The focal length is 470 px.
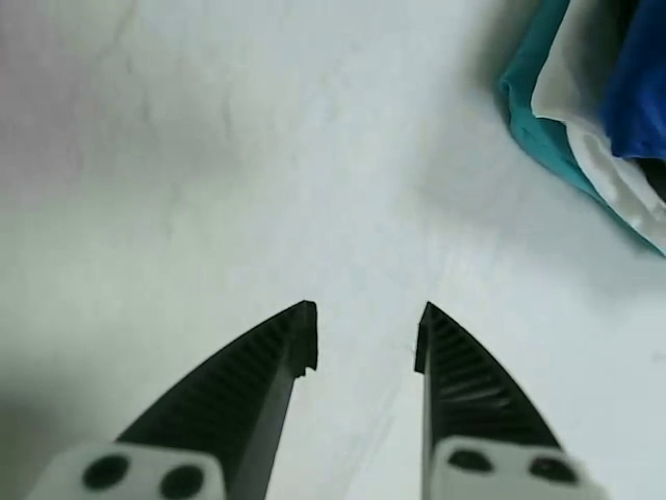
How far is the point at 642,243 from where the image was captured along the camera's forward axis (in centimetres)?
26.9

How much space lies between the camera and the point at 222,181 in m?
0.213

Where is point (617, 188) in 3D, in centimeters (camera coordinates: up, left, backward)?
(2.7, -14.1, -23.0)

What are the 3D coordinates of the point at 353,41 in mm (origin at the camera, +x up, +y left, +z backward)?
(97, -13, -227)

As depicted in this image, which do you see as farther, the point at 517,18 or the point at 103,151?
the point at 517,18

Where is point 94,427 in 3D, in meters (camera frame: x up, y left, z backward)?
(-0.078, 0.099, -0.201)

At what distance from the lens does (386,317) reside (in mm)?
233

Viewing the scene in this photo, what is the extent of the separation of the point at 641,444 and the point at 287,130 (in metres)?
0.263

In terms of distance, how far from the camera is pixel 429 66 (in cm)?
23.7

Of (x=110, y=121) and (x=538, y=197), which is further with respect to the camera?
(x=538, y=197)

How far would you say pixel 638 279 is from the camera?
0.268 metres

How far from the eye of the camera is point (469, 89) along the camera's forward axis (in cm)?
24.2

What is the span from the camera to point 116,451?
0.250 ft

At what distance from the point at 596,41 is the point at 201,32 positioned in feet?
0.575

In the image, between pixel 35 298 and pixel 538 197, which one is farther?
pixel 538 197

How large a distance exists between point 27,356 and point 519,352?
0.232 m

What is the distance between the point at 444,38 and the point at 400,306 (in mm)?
136

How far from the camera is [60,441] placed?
0.651 feet

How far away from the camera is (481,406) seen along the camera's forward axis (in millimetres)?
92

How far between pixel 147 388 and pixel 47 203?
0.289 feet

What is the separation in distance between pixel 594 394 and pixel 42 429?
0.897 feet
